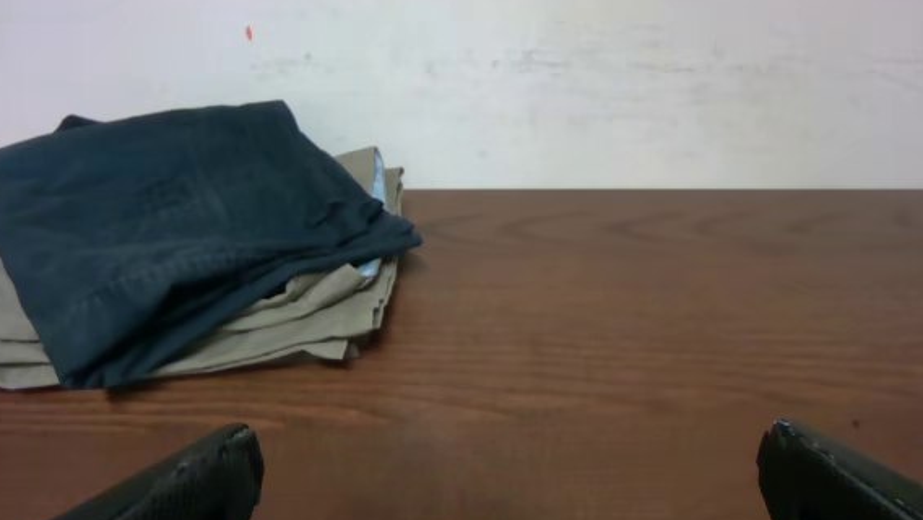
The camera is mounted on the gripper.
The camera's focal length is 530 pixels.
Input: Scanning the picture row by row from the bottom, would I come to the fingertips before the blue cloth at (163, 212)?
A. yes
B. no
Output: A.
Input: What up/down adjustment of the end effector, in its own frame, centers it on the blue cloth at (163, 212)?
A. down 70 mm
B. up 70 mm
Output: A.
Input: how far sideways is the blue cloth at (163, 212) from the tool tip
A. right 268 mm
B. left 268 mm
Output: B.
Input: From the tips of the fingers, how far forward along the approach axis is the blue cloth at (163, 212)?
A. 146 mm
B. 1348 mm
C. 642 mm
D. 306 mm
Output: D.
